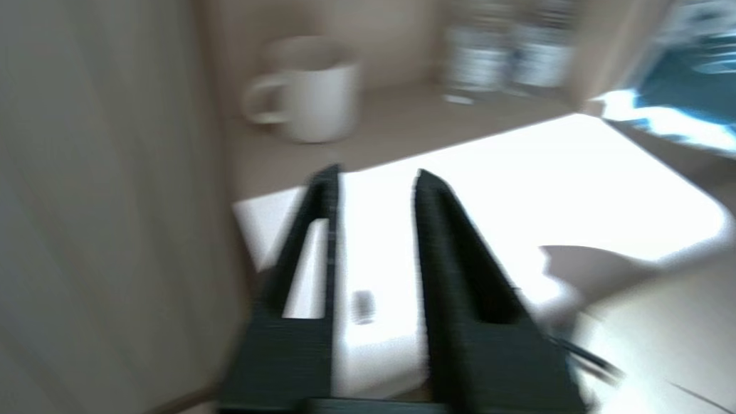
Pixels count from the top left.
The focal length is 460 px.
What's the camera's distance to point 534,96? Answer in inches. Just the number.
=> 25.5
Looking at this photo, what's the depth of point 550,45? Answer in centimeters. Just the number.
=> 60.4
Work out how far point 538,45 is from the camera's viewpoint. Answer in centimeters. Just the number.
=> 60.1
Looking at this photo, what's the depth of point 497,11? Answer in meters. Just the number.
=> 0.580
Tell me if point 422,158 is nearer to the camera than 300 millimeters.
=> No
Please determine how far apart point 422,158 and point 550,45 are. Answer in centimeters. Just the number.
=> 24.0
